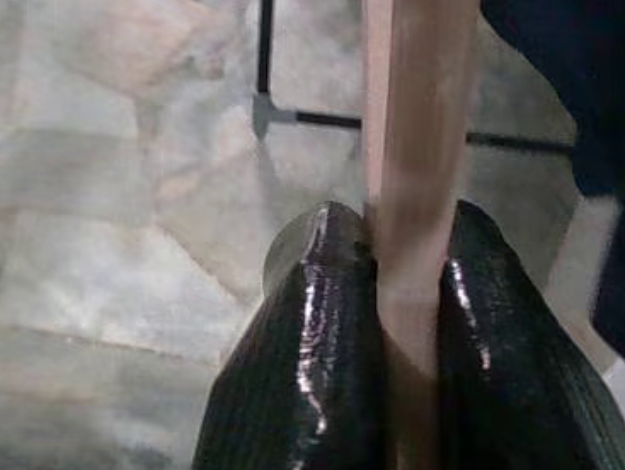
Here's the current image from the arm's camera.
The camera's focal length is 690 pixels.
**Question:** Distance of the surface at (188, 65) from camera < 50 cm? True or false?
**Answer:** False

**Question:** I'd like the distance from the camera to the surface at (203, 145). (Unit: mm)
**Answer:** Approx. 918 mm

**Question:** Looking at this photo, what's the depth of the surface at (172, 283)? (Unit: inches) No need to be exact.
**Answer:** Approx. 33 in

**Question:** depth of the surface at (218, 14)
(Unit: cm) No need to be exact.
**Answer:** Approx. 103 cm

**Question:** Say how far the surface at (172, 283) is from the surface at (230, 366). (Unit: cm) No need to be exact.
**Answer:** Approx. 78 cm

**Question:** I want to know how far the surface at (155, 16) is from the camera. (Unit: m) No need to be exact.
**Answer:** Approx. 1.02 m

